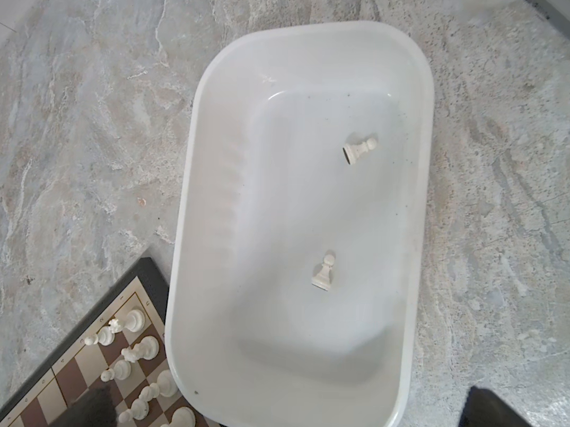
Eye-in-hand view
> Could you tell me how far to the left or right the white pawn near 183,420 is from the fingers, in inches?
left 3.2 inches
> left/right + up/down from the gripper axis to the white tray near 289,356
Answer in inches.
right 0.2 inches, down 5.5 inches
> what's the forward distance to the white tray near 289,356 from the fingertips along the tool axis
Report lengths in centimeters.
approximately 14.1 centimeters
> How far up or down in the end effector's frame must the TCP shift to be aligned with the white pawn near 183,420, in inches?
down 7.4 inches
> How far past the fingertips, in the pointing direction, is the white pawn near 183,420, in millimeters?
approximately 125 millimeters
